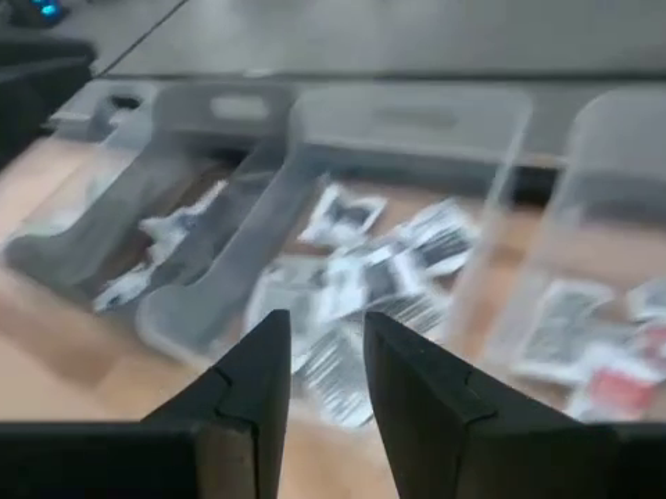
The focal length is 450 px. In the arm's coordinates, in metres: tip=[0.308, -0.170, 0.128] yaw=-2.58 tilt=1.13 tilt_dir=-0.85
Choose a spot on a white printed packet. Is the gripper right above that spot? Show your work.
White printed packet: pixel (347, 212)
Going straight down, the gripper lands at: (403, 486)
Offset right in the image ≈ -0.006 m
Offset up in the image ≈ 0.172 m
Image right, in the arm's axes = (cos(yaw), sin(yaw)) = (cos(-2.58), sin(-2.58)) = (-0.846, -0.533)
Image up, in the arm's axes = (-sin(yaw), cos(yaw)) = (0.533, -0.846)
Move = offset right * image right + offset up * image up = -0.006 * (-0.846, -0.533) + 0.172 * (0.533, -0.846) = (0.097, -0.142) m
Goal = tip + move = (0.308, -0.170) + (0.097, -0.142) = (0.405, -0.312) m
Length of the move = sqrt(0.097^2 + (-0.142)^2) = 0.172 m
Lined up (within 0.02 m)? 0.172 >= 0.02, so no
